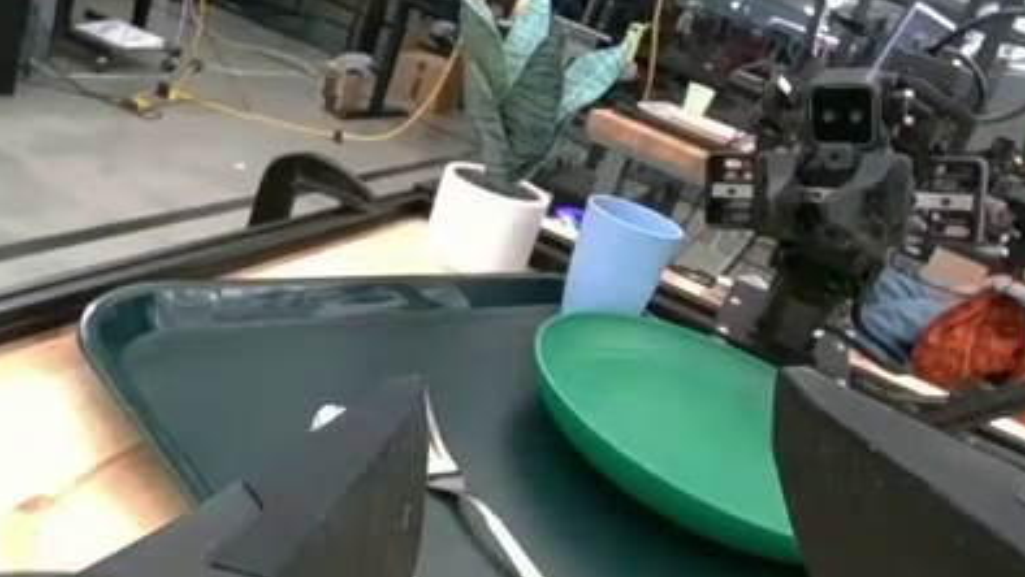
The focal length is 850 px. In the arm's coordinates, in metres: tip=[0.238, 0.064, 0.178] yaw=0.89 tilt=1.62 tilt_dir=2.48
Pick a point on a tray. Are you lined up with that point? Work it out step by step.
Tray: at (581, 474)
Going straight down, the gripper lands: below the image
Gap right in the image: about 0.090 m
Gap up in the image: about 0.316 m
Image right, in the arm's axes = (cos(yaw), sin(yaw)) = (cos(0.89), sin(0.89)) = (0.629, 0.777)
Image up, in the arm's axes = (-sin(yaw), cos(yaw)) = (-0.777, 0.629)
Move = gap right * image right + gap up * image up = 0.090 * (0.629, 0.777) + 0.316 * (-0.777, 0.629) = (-0.189, 0.269) m
Target = tip + move = (0.238, 0.064) + (-0.189, 0.269) = (0.049, 0.333) m
Distance to move = sqrt((-0.189)^2 + 0.269^2) = 0.329 m
Lined up (within 0.02 m)? 0.329 >= 0.02, so no
